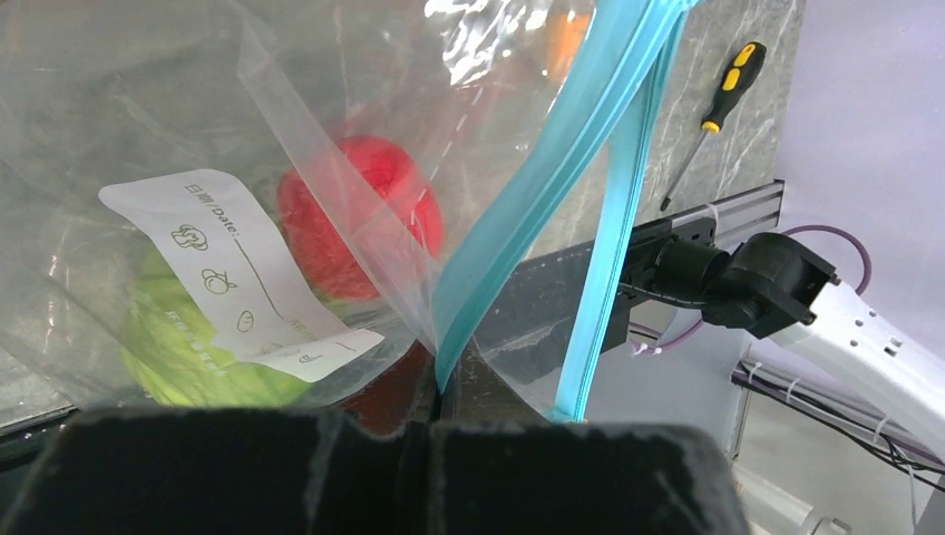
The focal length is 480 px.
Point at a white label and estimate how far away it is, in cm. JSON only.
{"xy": [205, 222], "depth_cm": 24.5}
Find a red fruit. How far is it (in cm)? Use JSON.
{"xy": [379, 158], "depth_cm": 30.0}
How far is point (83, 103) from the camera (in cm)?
21.4
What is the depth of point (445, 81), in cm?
31.8
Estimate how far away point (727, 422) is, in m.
0.801
